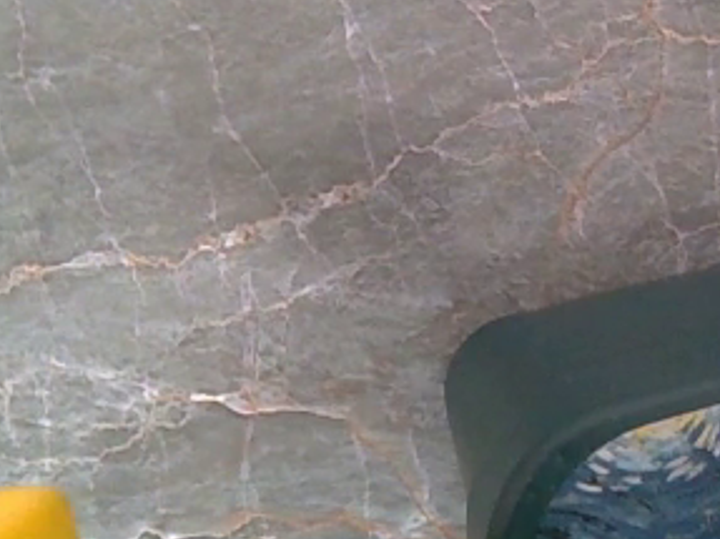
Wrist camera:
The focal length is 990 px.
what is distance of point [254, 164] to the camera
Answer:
Around 0.158 metres.
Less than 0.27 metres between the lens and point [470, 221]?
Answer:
Yes.
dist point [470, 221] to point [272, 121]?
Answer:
Around 0.035 metres.
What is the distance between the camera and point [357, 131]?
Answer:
Around 0.157 metres.
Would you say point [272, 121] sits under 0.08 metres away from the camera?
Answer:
No.
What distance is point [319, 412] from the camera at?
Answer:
Around 0.161 metres.
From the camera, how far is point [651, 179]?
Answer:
Around 0.158 metres.
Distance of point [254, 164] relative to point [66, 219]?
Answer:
Around 0.029 metres.
